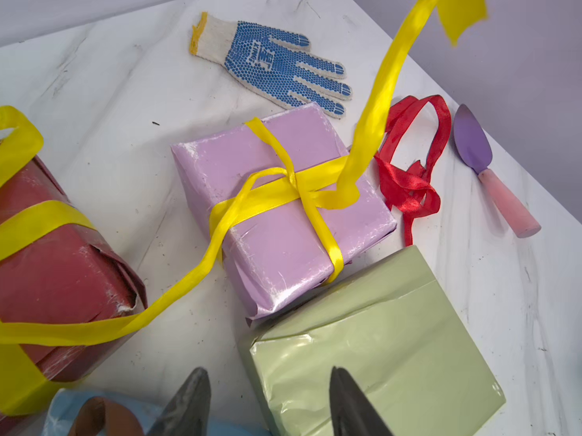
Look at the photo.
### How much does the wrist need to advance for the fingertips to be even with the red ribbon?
approx. 26.7 centimeters

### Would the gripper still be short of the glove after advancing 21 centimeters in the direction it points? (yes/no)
yes

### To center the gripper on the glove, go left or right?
left

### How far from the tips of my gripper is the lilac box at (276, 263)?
approx. 9.3 centimeters

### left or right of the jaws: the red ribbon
right

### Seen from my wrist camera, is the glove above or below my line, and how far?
up: 12.7 centimeters

